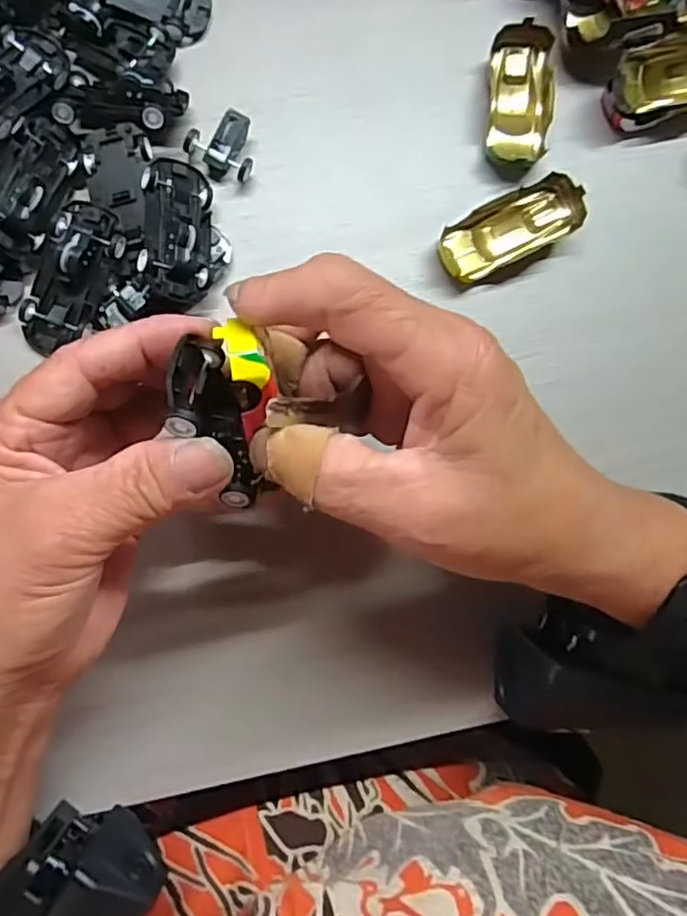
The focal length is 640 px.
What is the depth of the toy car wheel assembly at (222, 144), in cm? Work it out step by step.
Endpoints: (236, 110), (236, 183)
Physical span ≈ 3.3 cm
Span in the image = 183 - 110 = 73 px
Depth = focal length * physical span / span in the image = 640 * 3.3 / 73 = 28.9 cm
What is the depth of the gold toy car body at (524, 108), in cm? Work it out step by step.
Endpoints: (524, 19), (516, 178)
Physical span ≈ 7.5 cm
Span in the image = sqrt((524 - 516)^2 + (178 - 19)^2) = 159 px
Depth = focal length * physical span / span in the image = 640 * 7.5 / 159 = 30.2 cm
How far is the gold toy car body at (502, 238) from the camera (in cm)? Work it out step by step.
Endpoints: (443, 270), (583, 188)
Physical span ≈ 7.3 cm
Span in the image = sqrt((583 - 443)^2 + (270 - 188)^2) = 162 px
Depth = focal length * physical span / span in the image = 640 * 7.3 / 162 = 28.8 cm
